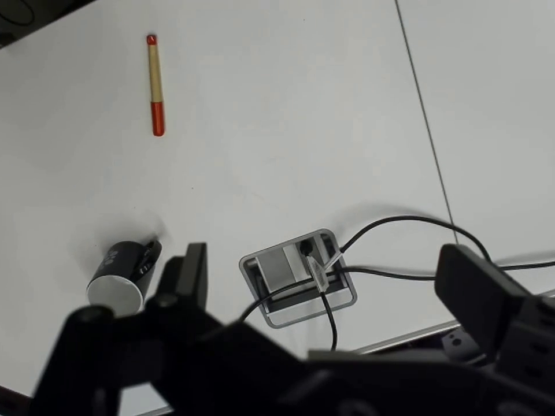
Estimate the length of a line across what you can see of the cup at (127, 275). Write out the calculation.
Actual size ≈ 7.8 cm
Edges: (99, 266), (149, 282)
Size in the image = √((149 - 99)² + (282 - 266)²) = 52 px
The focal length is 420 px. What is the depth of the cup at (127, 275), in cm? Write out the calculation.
Depth = focal length · actual size / size in the image = 420 · 7.8 / 52 = 63.0 cm
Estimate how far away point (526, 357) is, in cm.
8.9
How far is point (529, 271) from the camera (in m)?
0.699
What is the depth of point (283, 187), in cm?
64.6
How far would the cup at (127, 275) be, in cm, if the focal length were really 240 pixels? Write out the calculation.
Depth = focal length · actual size / size in the image = 240 · 7.8 / 52 = 36.0 cm
